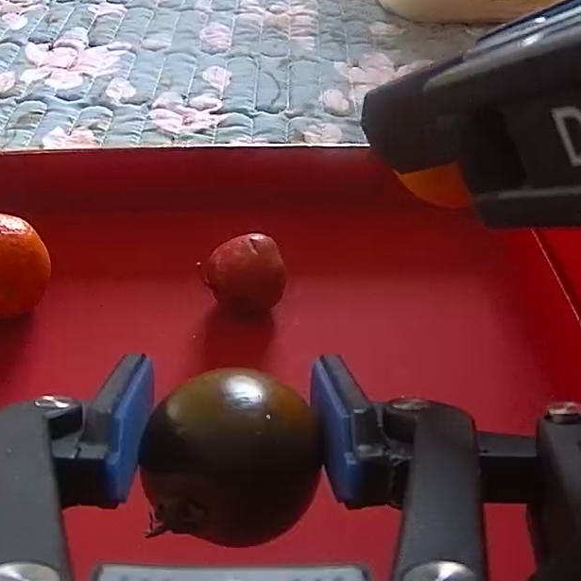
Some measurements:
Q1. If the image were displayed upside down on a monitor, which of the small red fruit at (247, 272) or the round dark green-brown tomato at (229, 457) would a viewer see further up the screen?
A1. The round dark green-brown tomato.

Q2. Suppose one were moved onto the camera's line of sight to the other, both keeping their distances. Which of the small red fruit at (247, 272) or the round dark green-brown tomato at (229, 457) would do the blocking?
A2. The round dark green-brown tomato.

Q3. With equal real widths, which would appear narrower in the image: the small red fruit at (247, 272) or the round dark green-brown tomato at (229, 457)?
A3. The small red fruit.

